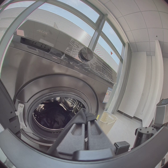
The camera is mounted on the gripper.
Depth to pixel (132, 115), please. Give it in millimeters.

around 1525 mm

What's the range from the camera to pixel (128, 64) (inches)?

around 70.9 in

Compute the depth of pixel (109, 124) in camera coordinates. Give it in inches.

around 23.8 in

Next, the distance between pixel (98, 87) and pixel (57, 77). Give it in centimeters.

around 20.7 cm

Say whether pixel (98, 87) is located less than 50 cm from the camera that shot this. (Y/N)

Y

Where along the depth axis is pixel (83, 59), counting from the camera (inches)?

around 8.4 in

